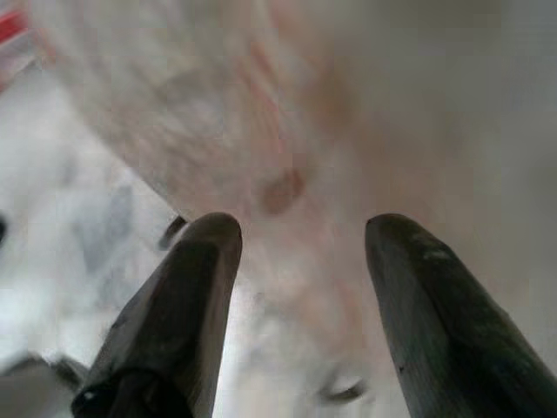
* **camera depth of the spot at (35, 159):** 31 in.
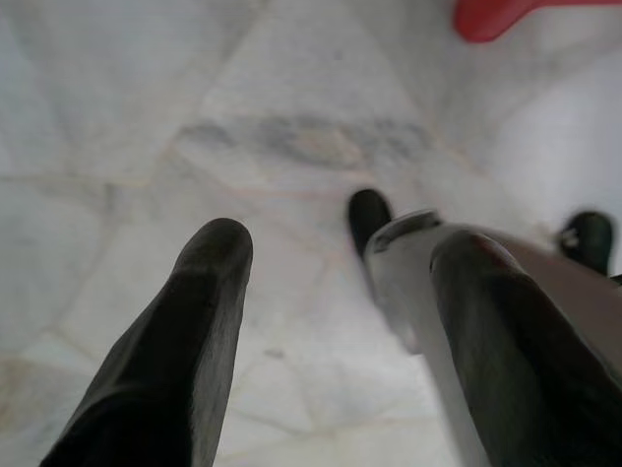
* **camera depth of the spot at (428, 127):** 23 in.
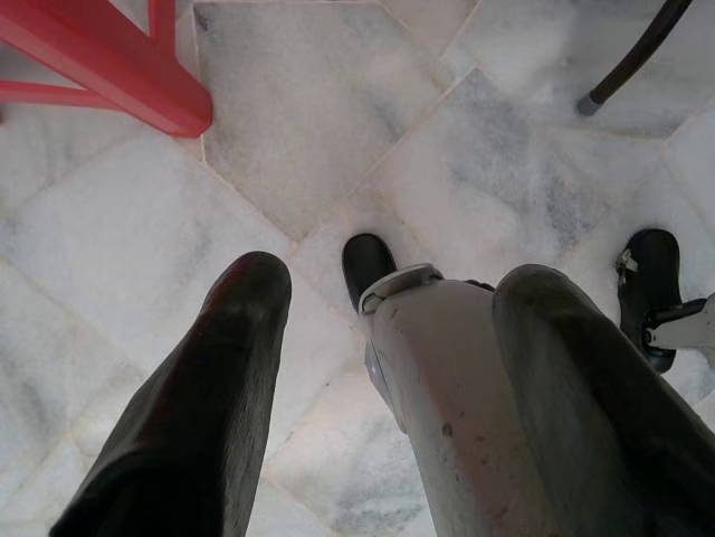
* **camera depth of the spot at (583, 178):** 24 in.
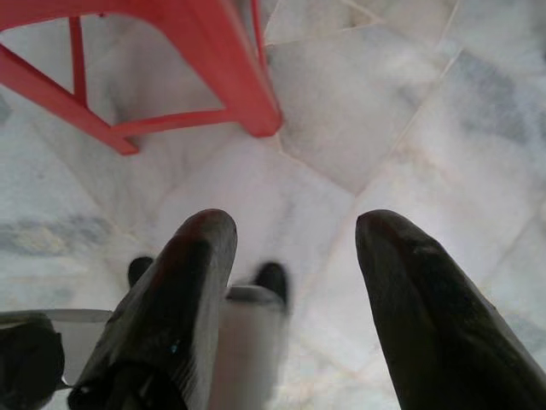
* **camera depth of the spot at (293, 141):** 25 in.
